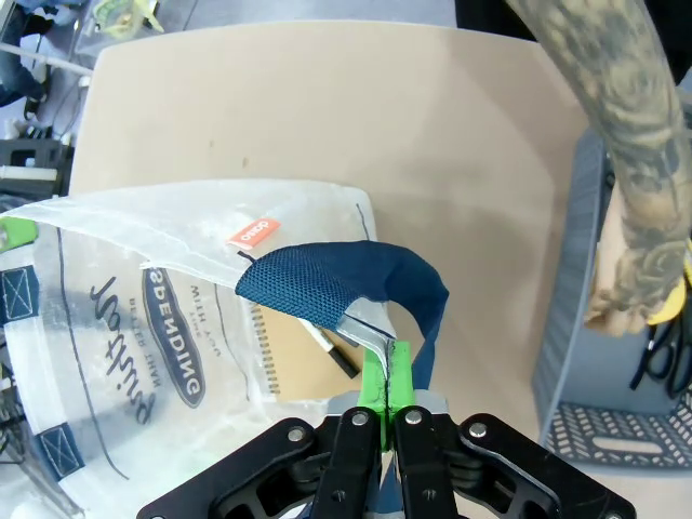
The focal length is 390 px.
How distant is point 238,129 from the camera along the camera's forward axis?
0.349 m

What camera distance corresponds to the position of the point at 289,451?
90 millimetres

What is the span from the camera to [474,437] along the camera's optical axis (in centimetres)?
9.2

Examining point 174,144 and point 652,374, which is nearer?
point 652,374

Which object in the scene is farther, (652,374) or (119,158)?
(119,158)

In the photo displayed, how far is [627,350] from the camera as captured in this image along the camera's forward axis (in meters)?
0.236

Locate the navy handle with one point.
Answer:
(346, 283)

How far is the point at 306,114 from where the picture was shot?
12.81 inches

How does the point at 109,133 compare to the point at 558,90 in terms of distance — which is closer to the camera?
the point at 558,90

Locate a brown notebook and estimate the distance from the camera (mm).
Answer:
(297, 366), 327 mm

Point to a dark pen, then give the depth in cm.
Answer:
(337, 360), 30.9 cm

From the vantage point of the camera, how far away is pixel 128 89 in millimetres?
398

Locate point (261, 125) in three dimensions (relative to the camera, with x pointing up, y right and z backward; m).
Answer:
(0.133, -0.072, -0.341)

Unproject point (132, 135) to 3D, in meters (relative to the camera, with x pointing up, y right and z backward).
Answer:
(0.157, -0.240, -0.397)

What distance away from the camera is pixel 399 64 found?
0.969 ft

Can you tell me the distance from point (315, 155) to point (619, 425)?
12.67 inches

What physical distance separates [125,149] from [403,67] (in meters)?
0.322

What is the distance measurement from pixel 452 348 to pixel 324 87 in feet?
0.798

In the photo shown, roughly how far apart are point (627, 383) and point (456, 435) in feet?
0.777

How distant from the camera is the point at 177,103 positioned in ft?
1.221
